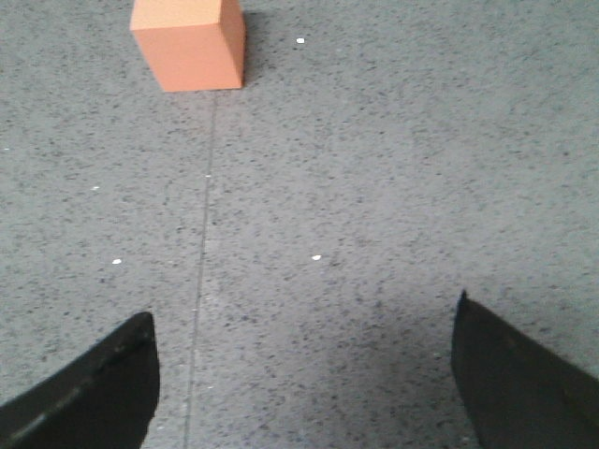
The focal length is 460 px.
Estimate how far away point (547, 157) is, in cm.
30.1
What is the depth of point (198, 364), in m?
0.265
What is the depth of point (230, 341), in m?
0.268
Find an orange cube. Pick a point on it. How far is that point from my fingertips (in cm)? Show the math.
Where the fingertips would meet: at (308, 340), depth ~ 11.7 cm
Orange cube: at (190, 39), depth ~ 30.3 cm
Forward = object depth - fingertip depth = 30.3 - 11.7 = 18.6 cm
Right of the fingertips ~ -7.2 cm
Down from the fingertips ~ -14.6 cm
Distance = sqrt(forward**2 + right**2 + down**2) = sqrt(18.6**2 + (-7.2)**2 + (-14.6)**2) = 24.7 cm
